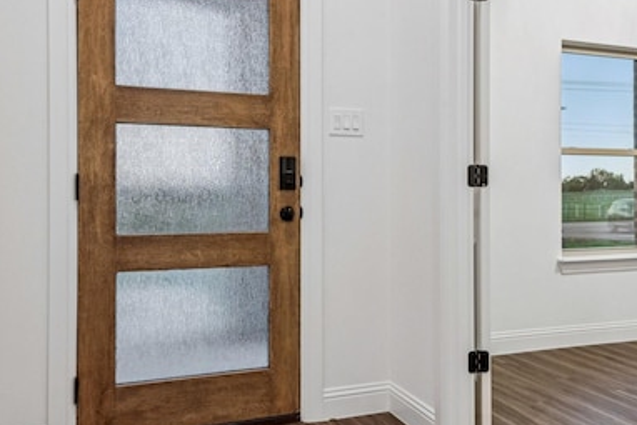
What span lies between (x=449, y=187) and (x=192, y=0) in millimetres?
1344

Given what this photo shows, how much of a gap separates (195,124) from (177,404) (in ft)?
3.86

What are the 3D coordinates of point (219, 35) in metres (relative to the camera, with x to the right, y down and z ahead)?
(-0.43, -0.77, 2.47)

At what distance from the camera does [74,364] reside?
2.29 m

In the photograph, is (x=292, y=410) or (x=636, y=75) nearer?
(x=292, y=410)

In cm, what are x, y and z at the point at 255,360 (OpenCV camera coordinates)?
(-27, 66, 254)

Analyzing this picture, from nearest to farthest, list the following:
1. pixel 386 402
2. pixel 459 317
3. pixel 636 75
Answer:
1. pixel 459 317
2. pixel 386 402
3. pixel 636 75

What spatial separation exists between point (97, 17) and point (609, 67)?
3429 millimetres

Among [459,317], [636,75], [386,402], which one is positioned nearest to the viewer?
[459,317]

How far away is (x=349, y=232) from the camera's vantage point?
105 inches

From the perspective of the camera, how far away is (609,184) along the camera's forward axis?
13.2ft

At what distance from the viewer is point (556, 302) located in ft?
12.2

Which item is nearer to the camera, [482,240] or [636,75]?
[482,240]

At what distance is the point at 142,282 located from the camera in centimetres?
238

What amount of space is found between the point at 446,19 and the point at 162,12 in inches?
46.2

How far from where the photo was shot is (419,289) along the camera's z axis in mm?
2444

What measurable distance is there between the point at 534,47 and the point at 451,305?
222 centimetres

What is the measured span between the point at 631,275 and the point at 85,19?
3742 mm

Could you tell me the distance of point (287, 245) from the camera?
2.55 metres

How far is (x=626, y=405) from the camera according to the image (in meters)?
2.70

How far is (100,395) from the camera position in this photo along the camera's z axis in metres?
2.32

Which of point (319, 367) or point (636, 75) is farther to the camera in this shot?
point (636, 75)

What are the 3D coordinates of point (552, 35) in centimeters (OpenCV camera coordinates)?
(156, -118, 369)
